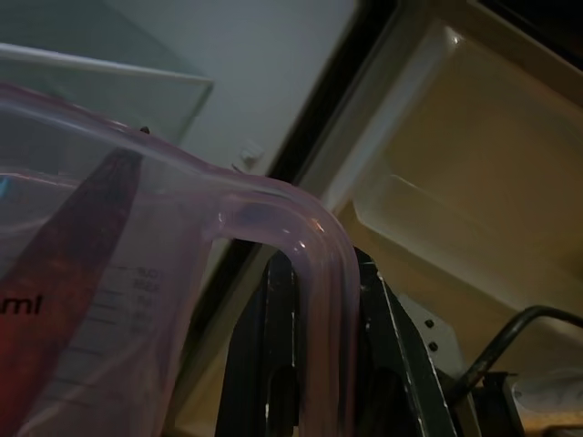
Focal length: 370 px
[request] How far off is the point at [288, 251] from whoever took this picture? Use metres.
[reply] Around 0.088 m.
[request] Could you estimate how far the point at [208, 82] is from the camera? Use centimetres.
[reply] About 46.1 cm from the camera.
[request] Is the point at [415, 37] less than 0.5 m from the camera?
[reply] Yes.
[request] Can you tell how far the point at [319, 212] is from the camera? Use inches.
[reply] I'd say 3.5 in.
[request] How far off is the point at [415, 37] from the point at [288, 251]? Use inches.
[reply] They're about 14.3 in apart.
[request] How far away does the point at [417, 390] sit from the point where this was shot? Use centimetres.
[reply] It's 6.1 cm away.
